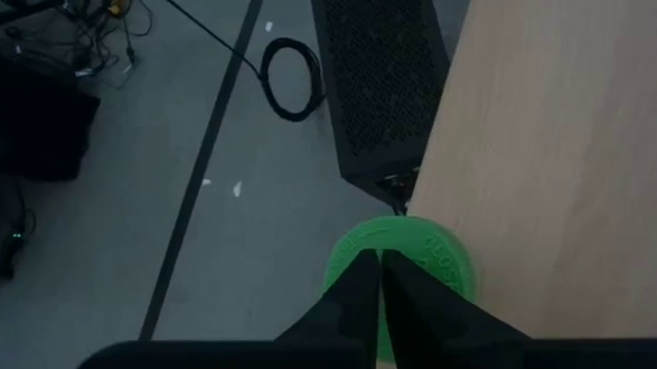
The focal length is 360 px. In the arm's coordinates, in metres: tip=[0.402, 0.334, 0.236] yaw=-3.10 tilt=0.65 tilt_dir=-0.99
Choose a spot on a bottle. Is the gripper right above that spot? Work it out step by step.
Bottle: at (443, 259)
Where the gripper would land: (428, 271)
Offset right in the image ≈ 0.018 m
Offset up in the image ≈ 0.002 m
Image right, in the arm's axes = (cos(yaw), sin(yaw)) = (cos(-3.10), sin(-3.10)) = (-0.999, -0.042)
Image up, in the arm's axes = (-sin(yaw), cos(yaw)) = (0.042, -0.999)
Move = offset right × image right + offset up × image up = 0.018 × (-0.999, -0.042) + 0.002 × (0.042, -0.999) = (-0.018, -0.003) m
Target = tip + move = (0.402, 0.334) + (-0.018, -0.003) = (0.384, 0.331) m
Distance to move = √((-0.018)² + (-0.003)²) = 0.018 m
Lined up (within 0.02 m)? 0.018 < 0.02, so yes
